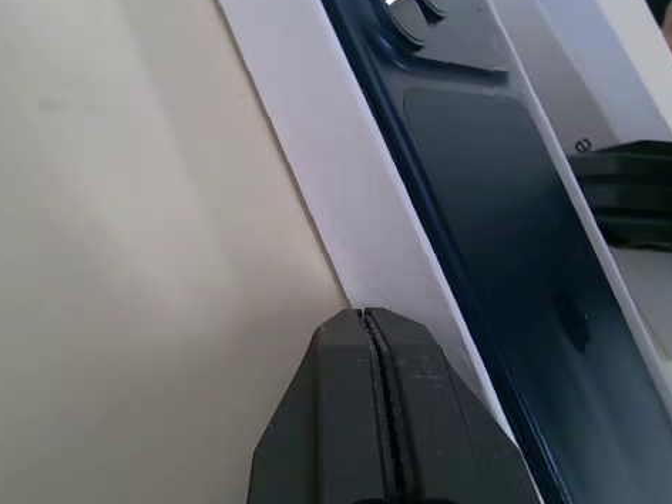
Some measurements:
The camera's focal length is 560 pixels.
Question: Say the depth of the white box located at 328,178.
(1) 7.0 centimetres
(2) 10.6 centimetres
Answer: 2

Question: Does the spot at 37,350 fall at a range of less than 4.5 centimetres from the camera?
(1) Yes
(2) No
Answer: 2

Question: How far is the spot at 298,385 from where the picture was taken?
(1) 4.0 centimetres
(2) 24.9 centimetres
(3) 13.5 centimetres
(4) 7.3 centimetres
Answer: 4

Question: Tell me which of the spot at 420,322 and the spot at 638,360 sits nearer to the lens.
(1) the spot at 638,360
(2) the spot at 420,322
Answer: 2

